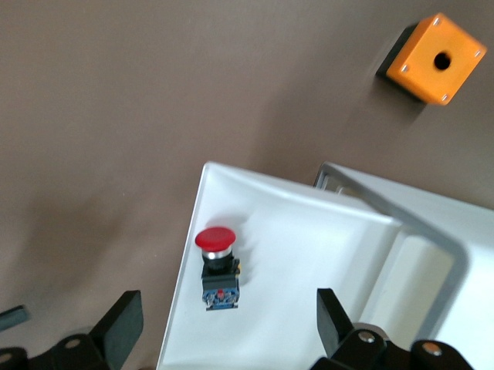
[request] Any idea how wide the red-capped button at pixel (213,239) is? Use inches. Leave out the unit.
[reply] 1.5
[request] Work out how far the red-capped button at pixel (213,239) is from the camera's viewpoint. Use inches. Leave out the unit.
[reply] 11.0
